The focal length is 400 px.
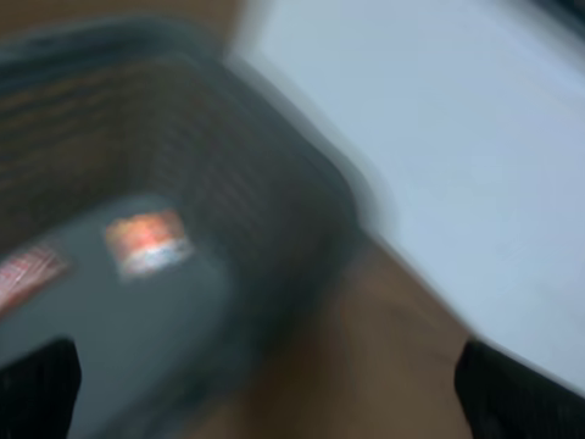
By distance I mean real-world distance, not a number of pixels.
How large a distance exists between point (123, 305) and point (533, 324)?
57.2 centimetres

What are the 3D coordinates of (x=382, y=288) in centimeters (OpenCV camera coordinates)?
(14.2, 11.0, 64.5)

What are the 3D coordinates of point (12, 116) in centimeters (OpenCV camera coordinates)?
(-22.6, -8.3, 30.3)

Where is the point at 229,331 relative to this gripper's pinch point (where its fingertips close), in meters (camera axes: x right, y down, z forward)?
(-0.070, 0.102, 0.383)

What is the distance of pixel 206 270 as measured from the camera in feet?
1.671

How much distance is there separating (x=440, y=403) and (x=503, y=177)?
0.328 m

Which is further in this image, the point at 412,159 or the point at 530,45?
the point at 412,159

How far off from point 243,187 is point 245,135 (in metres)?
0.064

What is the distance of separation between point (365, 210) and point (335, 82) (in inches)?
15.21

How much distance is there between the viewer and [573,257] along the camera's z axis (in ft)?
1.730

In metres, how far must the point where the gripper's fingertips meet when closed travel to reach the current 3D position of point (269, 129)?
0.313

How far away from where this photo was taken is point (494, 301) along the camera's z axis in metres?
0.629

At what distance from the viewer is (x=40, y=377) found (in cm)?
7.7

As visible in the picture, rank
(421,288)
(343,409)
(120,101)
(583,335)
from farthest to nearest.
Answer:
(421,288) → (583,335) → (343,409) → (120,101)

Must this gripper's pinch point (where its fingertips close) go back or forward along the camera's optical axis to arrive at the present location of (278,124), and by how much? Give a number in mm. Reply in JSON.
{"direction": "forward", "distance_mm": 279}

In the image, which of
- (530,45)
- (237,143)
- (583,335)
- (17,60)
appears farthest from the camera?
(583,335)

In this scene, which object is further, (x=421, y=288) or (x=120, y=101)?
(x=421, y=288)

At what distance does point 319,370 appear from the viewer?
534mm

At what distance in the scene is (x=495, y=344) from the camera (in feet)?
2.161

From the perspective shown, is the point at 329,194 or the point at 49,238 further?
the point at 49,238

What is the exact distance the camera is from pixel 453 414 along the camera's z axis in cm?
57.6

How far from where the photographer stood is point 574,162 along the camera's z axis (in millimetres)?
485

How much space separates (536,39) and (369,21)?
21.8cm

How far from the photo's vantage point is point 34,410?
7.6 centimetres

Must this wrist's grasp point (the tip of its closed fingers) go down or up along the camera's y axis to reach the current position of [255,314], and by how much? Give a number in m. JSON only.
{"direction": "down", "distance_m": 0.085}

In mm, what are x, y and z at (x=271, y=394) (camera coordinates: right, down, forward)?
(-27, 219, 493)

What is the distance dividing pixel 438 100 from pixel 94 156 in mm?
451
